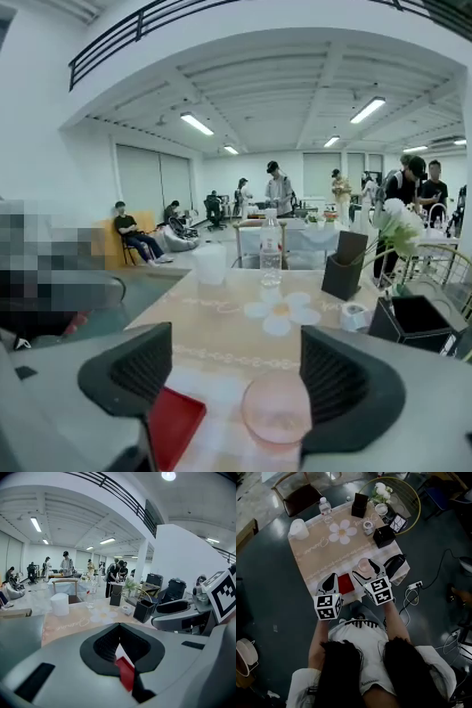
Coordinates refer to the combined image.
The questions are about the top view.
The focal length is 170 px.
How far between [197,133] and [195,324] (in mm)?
4541

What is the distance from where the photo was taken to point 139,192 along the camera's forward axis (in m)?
3.530

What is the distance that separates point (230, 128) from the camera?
12.257 feet

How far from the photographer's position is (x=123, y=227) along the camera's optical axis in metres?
2.794

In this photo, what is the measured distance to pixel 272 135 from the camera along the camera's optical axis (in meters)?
4.514

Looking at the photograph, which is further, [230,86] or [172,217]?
[172,217]

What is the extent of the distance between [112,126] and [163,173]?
5.913 ft

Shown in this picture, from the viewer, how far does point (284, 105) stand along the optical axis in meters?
2.795

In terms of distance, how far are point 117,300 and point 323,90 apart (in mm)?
3290

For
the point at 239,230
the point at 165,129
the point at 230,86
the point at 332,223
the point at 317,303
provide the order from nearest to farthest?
the point at 317,303, the point at 239,230, the point at 332,223, the point at 230,86, the point at 165,129

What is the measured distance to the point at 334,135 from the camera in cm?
419.7

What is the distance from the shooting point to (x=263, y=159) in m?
4.915

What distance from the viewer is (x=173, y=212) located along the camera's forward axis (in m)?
4.252

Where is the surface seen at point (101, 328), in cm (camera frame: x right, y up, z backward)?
(-116.9, -79.8, -115.0)

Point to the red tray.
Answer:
(175, 425)

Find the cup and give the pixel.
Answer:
[276, 406]

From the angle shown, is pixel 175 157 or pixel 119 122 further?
pixel 175 157

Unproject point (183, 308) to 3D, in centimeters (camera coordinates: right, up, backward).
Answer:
(-13.8, -18.8, -41.7)

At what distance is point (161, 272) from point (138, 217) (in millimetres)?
1649
